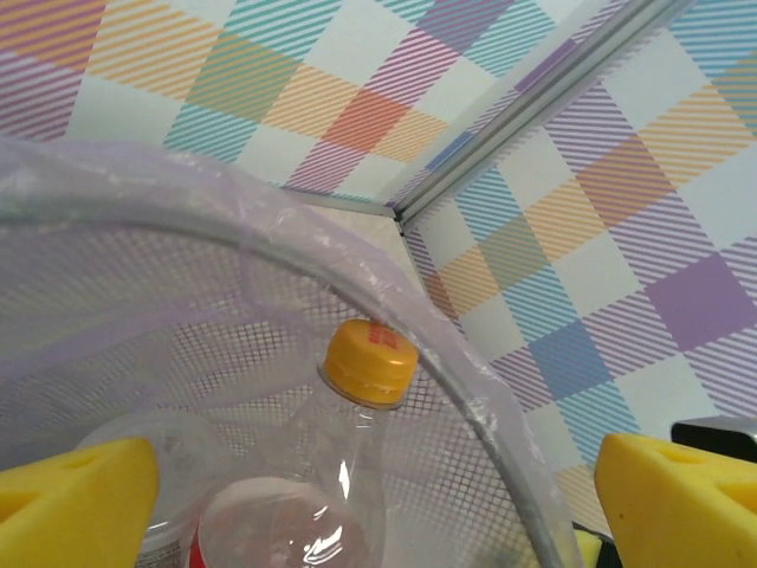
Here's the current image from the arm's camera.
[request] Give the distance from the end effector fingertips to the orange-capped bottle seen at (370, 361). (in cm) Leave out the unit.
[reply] 5.3
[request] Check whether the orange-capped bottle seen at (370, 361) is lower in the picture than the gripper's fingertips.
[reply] no
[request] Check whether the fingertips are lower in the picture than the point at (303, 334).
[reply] yes
